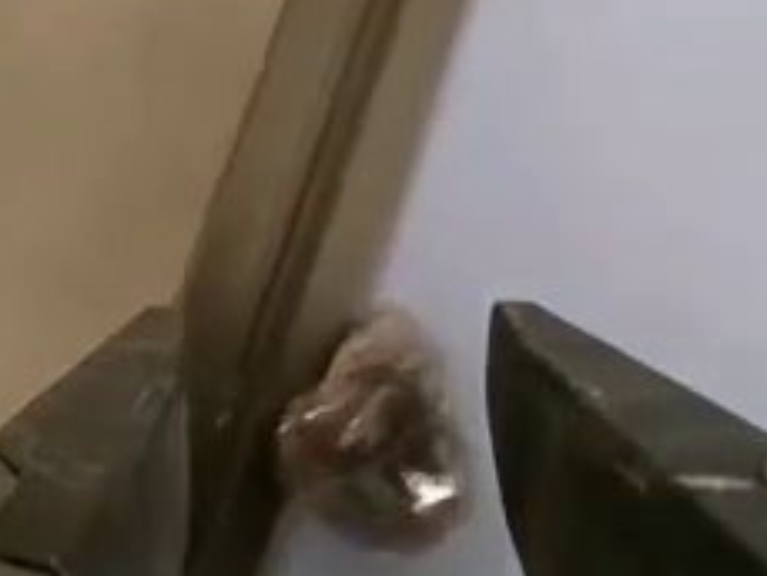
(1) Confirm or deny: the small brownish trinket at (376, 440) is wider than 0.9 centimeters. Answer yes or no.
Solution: yes
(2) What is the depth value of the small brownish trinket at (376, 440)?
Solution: The distance between the lens and the small brownish trinket at (376, 440) is 5 inches.
